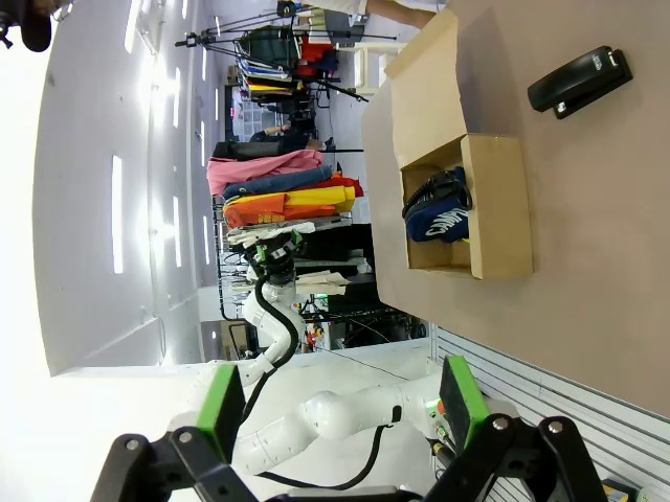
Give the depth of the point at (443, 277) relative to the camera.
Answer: approximately 0.72 m
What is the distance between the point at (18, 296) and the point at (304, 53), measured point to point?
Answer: approximately 4.11 m
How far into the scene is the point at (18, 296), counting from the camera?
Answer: approximately 1.70 m
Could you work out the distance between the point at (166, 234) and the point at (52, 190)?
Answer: approximately 2.71 m
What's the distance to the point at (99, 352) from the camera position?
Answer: approximately 2.50 m
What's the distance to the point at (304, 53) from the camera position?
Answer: approximately 4.31 m
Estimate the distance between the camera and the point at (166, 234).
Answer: approximately 4.69 m
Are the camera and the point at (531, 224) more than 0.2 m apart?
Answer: yes
